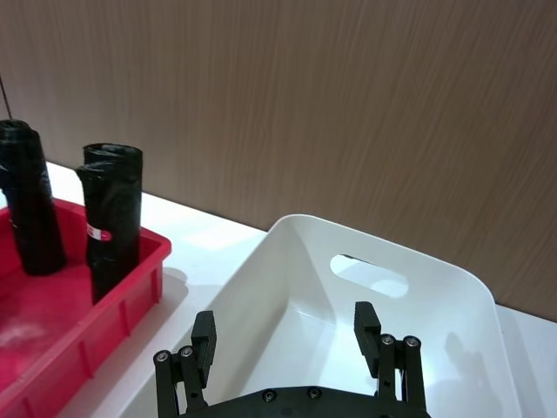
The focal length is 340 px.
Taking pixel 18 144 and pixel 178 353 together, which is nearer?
pixel 178 353

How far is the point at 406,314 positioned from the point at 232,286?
7.45 inches

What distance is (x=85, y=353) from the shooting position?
0.264 m

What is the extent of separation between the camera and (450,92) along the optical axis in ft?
1.151

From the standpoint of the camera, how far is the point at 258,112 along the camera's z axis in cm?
42.6

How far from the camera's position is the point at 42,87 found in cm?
50.9

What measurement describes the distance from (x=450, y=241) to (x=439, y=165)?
104 millimetres

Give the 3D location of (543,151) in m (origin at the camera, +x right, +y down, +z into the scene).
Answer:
(0.275, -0.059, 0.350)

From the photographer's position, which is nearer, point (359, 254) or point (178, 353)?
point (178, 353)

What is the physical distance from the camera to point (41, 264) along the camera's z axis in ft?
1.174

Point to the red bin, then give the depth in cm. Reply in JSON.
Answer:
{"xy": [131, 288], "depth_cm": 29.0}

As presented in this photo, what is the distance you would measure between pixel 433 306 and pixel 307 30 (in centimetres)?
30.9

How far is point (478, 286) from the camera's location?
0.972 ft

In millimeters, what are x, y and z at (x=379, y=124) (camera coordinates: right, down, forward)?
(117, -96, 388)

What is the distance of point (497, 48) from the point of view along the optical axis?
32.1 cm

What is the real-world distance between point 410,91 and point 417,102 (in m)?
0.014

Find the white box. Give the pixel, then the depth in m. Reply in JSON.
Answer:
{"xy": [392, 248], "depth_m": 0.324}

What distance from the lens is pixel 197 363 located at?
0.136 m

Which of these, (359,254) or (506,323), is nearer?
(359,254)
